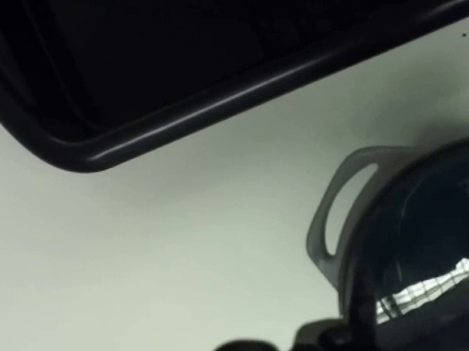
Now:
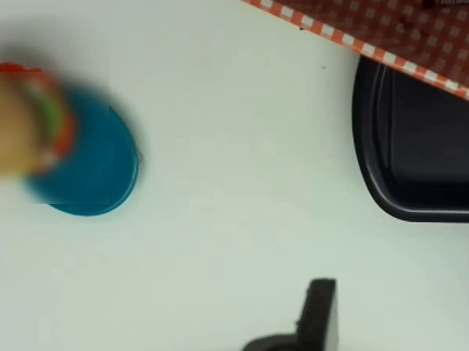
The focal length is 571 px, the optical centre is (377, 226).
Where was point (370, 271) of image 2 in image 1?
[130, 280]
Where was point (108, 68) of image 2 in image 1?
out of view
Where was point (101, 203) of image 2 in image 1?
out of view
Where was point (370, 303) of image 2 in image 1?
[157, 331]
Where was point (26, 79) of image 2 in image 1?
out of view
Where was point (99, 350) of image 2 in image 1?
out of view
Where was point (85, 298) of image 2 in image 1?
out of view
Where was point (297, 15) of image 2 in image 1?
out of view
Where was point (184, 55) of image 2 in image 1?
out of view
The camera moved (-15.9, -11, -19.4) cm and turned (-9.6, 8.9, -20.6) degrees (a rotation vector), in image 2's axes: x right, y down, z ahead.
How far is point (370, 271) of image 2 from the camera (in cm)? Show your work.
Match in image 1: (130, 280)
Lens distortion: small
With the camera's turn undone = (130, 280) rotated by (9.6, -8.9, 20.6) degrees = (28, 70)
Disparity in x = 28 - 370 = -342 px
Pixels from centre = 28 - 377 = -349 px
Depth = (focal length · move right - pixels from centre · move ahead) / disparity = (571 · (-15.9) - (-349) · (-19.4)) / (-342) = (-9078.9 - 6770.6) / (-342) = -15849.5 / (-342) = 46.3 cm
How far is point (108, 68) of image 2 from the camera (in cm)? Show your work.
Match in image 1: out of view, so can't triangulate
Depth ≈ 41.5 cm
